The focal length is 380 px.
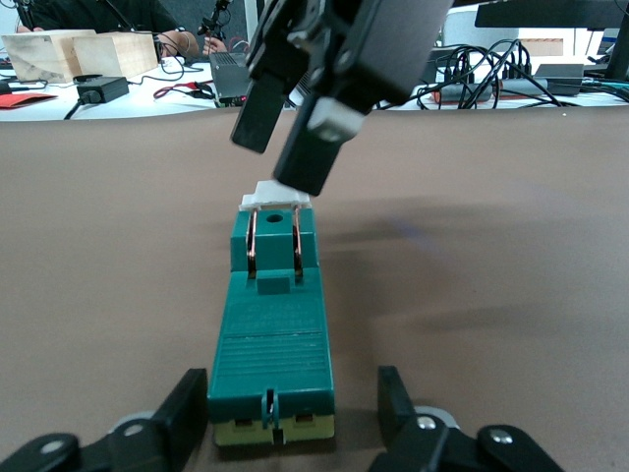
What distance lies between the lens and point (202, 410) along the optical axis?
14.9cm

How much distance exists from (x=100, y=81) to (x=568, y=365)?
0.819m

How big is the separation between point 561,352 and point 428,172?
223mm

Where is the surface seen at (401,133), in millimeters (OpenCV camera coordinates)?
(104, -133, 474)

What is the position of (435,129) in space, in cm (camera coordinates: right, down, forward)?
(15.2, -14.3, 48.9)

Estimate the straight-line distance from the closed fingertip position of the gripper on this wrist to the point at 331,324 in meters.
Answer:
0.038

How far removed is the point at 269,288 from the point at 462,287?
0.115m

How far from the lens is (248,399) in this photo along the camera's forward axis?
0.404 feet

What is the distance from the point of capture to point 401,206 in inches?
11.93

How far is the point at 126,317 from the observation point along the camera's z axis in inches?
7.81

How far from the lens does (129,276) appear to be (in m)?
0.228

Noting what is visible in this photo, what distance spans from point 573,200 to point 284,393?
29.9cm

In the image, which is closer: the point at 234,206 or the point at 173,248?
the point at 173,248

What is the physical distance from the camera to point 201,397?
5.83 inches

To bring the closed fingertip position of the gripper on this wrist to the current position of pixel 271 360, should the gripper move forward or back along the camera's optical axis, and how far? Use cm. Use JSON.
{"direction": "back", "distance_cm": 3.0}

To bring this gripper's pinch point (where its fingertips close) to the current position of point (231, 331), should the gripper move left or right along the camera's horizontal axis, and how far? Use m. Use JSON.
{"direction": "left", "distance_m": 0.023}

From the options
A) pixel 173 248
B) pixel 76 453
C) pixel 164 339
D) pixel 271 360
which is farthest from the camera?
pixel 173 248

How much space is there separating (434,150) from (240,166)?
0.211 meters

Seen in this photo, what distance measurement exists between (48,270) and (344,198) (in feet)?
0.700

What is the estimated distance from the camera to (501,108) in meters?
0.581

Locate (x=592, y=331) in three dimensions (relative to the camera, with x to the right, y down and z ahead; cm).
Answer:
(13.4, 4.5, 18.4)

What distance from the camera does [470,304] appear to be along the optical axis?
0.203 meters

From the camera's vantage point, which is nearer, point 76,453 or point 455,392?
point 76,453

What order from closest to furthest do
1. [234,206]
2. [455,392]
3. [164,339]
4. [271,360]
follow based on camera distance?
[271,360]
[455,392]
[164,339]
[234,206]

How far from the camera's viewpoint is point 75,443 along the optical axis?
103 mm

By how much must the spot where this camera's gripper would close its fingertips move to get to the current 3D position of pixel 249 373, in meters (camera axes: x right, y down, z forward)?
(-0.013, -0.017, -0.034)

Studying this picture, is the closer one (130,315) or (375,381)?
(375,381)
